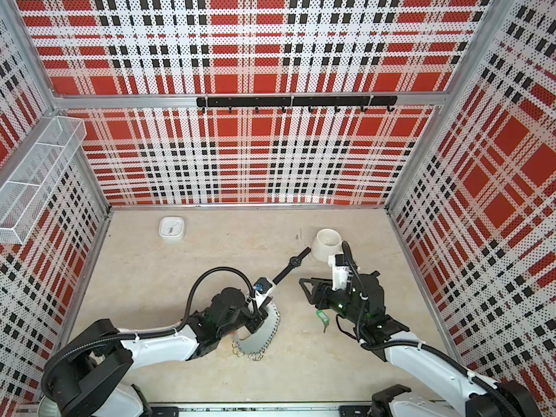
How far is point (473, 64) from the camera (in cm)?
82.8
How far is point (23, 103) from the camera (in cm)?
82.2
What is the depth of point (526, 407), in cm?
41.7
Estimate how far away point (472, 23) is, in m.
0.788
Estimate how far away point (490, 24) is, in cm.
76.1
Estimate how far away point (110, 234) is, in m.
1.166
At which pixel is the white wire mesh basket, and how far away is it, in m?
(5, 220), 0.690 m
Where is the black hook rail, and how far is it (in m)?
(284, 102), 0.920 m
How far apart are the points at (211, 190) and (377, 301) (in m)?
0.808
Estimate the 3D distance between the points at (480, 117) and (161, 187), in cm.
106.4
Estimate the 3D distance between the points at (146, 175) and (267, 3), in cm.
69.9
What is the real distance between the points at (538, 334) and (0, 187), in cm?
125.6
